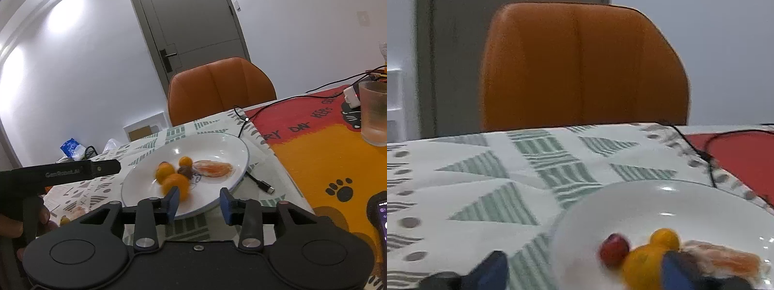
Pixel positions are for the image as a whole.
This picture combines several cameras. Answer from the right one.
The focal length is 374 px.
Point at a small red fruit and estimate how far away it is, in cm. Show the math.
Pixel: (614, 249)
Endpoints: (604, 265), (623, 236)
Size in the image = √((623 − 604)² + (265 − 236)²) = 35 px
Real size ≈ 2.6 cm
Depth = focal length × real size / size in the image = 374 × 2.6 / 35 = 27.8 cm
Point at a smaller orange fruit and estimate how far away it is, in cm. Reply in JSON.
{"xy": [664, 238], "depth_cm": 27.7}
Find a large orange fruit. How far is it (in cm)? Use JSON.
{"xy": [643, 270], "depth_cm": 24.3}
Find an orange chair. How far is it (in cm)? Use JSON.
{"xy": [584, 66], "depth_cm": 77.6}
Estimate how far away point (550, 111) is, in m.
0.724
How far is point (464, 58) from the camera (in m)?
1.513
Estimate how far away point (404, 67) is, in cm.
141.8
